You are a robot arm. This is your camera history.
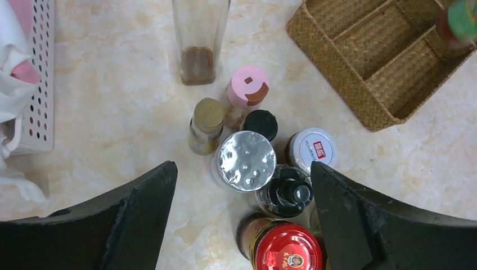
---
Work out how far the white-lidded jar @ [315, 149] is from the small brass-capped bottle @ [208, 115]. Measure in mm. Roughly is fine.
146
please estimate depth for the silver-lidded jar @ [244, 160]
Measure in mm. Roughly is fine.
225
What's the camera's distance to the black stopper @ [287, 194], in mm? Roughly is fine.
252
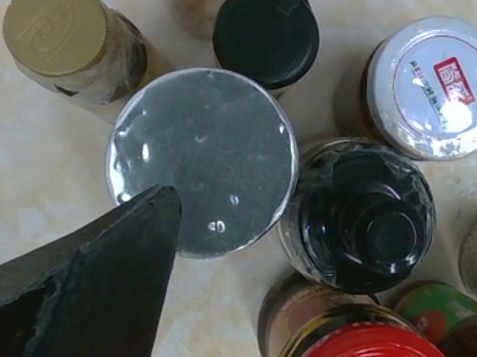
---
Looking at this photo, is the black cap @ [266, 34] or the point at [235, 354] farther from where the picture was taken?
point at [235, 354]
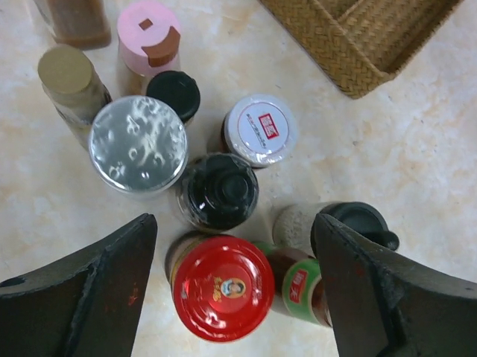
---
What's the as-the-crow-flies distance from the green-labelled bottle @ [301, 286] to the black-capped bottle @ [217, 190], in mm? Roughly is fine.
81
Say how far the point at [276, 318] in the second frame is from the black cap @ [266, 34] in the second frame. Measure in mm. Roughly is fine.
133
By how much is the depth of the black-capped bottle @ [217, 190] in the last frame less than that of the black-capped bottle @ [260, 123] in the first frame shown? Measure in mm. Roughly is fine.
79
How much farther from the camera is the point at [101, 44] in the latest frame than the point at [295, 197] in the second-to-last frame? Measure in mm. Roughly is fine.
104
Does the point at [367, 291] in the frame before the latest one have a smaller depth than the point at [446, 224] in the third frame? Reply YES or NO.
YES.
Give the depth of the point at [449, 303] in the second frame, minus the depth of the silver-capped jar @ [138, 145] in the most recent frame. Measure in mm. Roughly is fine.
93
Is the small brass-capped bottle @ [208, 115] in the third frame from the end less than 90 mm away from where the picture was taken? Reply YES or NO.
NO.
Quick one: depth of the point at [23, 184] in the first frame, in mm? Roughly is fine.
281
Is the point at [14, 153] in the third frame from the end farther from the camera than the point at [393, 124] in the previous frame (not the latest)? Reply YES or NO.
YES.
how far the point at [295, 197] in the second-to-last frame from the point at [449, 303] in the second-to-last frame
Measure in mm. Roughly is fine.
110
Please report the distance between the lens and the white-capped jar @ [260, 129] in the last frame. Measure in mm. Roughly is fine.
264
